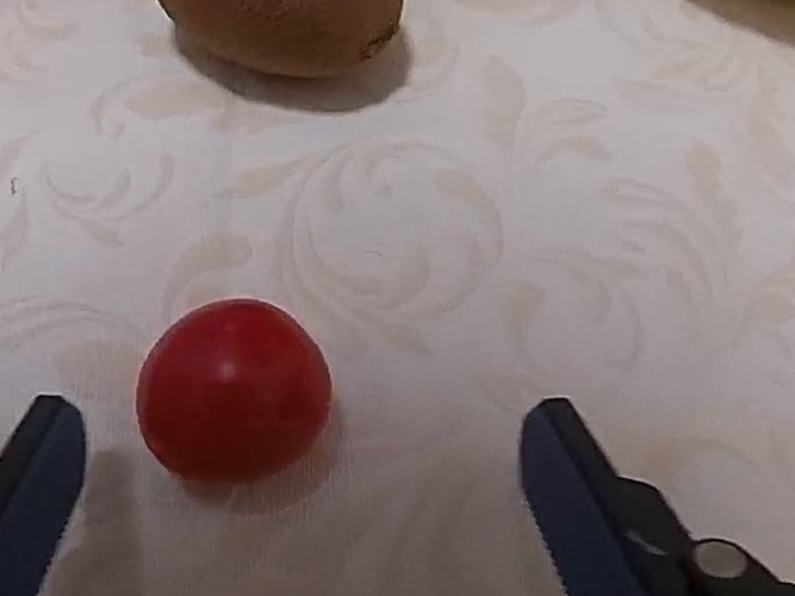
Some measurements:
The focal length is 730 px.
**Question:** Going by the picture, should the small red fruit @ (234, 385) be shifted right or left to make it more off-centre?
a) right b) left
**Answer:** b

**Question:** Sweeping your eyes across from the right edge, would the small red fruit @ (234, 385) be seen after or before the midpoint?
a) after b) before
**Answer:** a

